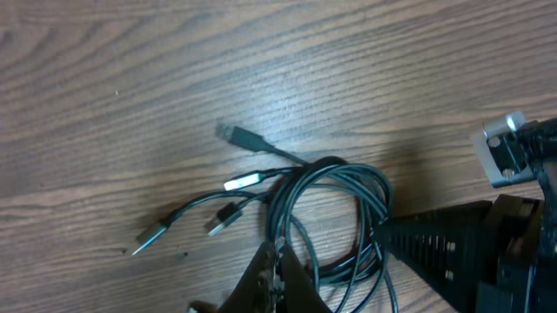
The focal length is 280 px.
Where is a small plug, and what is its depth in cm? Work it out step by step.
Position in the image: (229, 213)
Opposite edges: (206, 230), (237, 208)
Size in the image = √((237 − 206)² + (230 − 208)²) = 38 px
True size ≈ 3.1 cm
Distance = focal length × true size / size in the image = 280 × 3.1 / 38 = 22.8 cm
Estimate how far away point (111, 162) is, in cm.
21.9
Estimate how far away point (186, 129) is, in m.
0.23
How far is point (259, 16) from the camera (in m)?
0.24
